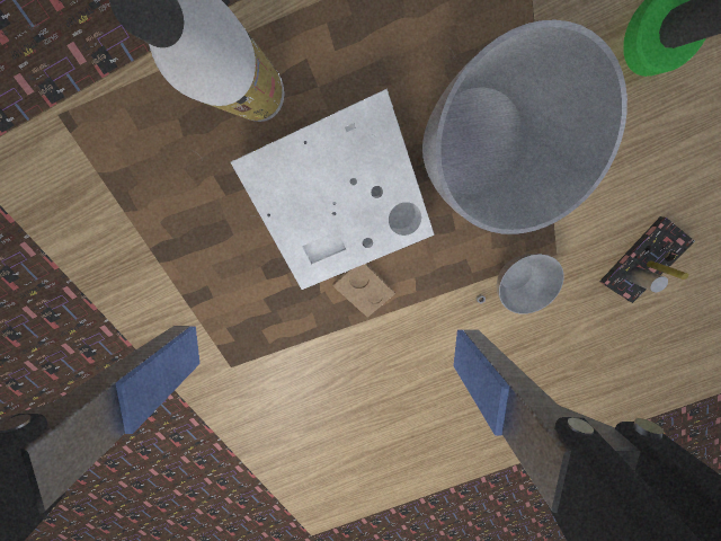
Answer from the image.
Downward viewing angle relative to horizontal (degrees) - 68 deg
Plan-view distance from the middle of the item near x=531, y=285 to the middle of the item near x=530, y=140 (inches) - 8.6 inches
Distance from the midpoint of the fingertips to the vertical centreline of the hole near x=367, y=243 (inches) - 2.2 inches
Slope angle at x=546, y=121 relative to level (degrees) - 78 deg
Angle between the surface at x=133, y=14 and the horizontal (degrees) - 0 deg
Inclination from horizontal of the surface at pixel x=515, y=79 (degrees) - 78 deg
